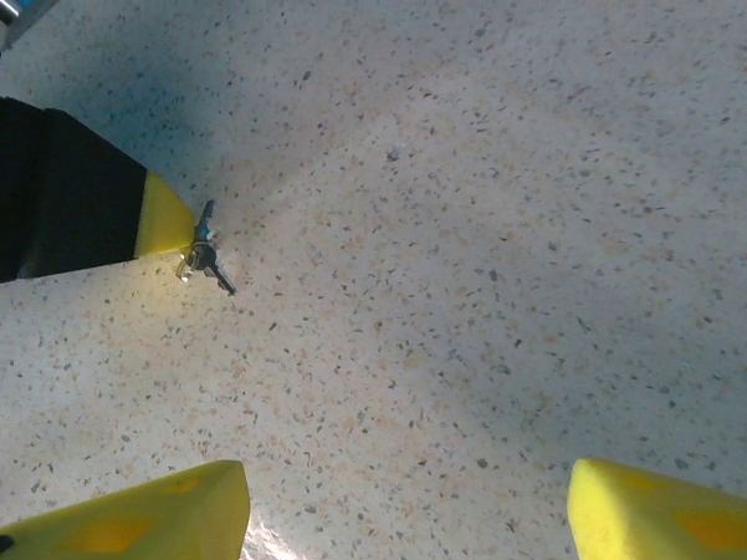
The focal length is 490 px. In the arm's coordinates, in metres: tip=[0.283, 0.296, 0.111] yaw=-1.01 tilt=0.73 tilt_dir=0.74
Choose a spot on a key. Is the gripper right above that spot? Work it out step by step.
Key: pixel (205, 256)
Where the gripper would land: (446, 458)
Offset right in the image: about -0.109 m
Offset up in the image: about 0.088 m
Image right, in the arm's axes = (cos(yaw), sin(yaw)) = (cos(-1.01), sin(-1.01)) = (0.532, -0.847)
Image up, in the arm's axes = (-sin(yaw), cos(yaw)) = (0.847, 0.532)
Move = offset right * image right + offset up * image up = -0.109 * (0.532, -0.847) + 0.088 * (0.847, 0.532) = (0.017, 0.139) m
Goal = tip + move = (0.283, 0.296) + (0.017, 0.139) = (0.300, 0.435) m
Distance to move = sqrt(0.017^2 + 0.139^2) = 0.140 m
Lined up (within 0.02 m)? 0.140 >= 0.02, so no
